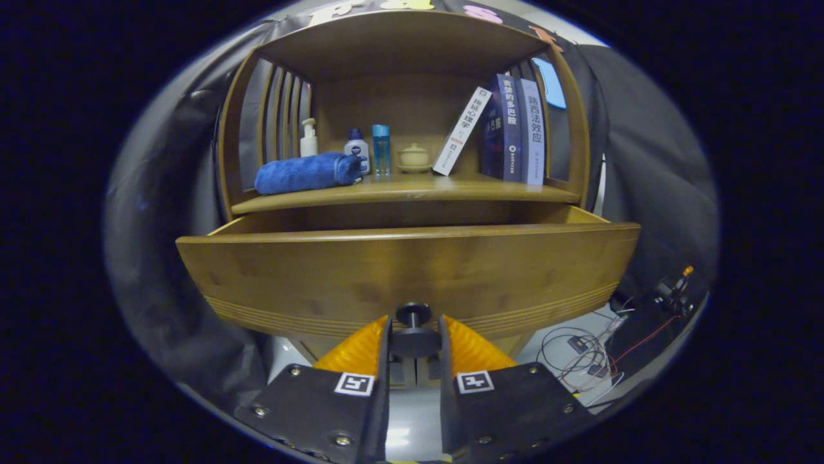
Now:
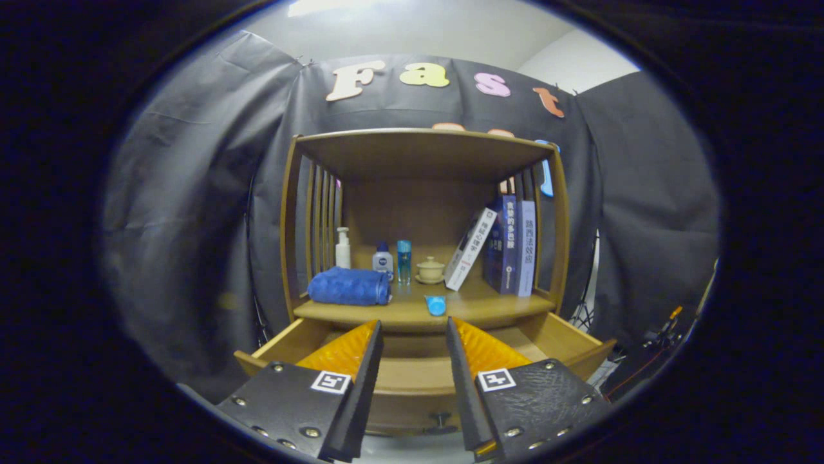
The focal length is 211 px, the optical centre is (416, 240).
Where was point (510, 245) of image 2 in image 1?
[511, 121]
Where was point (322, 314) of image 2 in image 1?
[266, 204]
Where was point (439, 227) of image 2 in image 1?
[424, 116]
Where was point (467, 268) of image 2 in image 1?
[458, 147]
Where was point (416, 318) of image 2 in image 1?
[385, 190]
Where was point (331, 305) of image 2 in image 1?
[281, 194]
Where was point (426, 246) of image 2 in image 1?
[410, 135]
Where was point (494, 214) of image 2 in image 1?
[489, 93]
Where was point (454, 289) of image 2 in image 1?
[444, 172]
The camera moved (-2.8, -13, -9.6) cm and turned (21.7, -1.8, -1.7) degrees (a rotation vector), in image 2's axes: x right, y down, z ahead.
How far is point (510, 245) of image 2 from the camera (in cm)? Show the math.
Same point in image 1: (511, 121)
Lens distortion: too large to triangulate
Estimated depth ~ 46.5 cm
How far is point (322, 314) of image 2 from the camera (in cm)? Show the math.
Same point in image 1: (266, 204)
Lens distortion: too large to triangulate
Estimated depth ~ 34.4 cm
